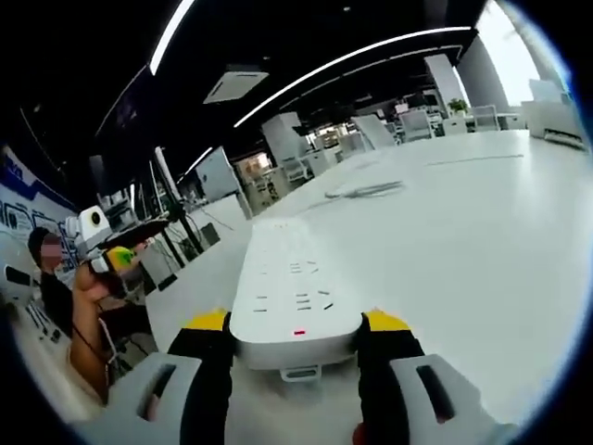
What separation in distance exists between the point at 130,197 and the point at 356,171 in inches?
198.58

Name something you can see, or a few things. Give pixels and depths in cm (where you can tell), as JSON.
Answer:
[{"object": "white table", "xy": [481, 241]}, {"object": "long white power strip", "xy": [295, 282], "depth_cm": 12.1}]

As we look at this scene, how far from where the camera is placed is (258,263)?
14.6 centimetres

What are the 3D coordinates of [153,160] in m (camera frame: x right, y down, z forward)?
(-0.758, -0.346, 0.793)

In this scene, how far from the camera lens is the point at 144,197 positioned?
106.3cm

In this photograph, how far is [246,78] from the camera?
2520mm

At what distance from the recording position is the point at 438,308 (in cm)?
9.7

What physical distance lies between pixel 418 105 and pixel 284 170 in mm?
4457

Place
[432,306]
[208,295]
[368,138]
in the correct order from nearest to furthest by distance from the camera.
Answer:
[432,306] → [208,295] → [368,138]

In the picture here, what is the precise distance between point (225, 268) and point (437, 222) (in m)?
0.314

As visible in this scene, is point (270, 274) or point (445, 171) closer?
point (270, 274)

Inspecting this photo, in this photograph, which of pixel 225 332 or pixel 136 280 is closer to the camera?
pixel 225 332

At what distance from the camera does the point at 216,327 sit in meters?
0.081

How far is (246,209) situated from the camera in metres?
2.344

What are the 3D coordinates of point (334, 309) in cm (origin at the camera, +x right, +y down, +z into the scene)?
(2.0, 4.3, 9.4)

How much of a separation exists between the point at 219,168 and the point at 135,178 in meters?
1.341

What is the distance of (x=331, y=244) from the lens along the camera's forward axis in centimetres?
24.4

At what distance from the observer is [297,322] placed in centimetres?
8.6
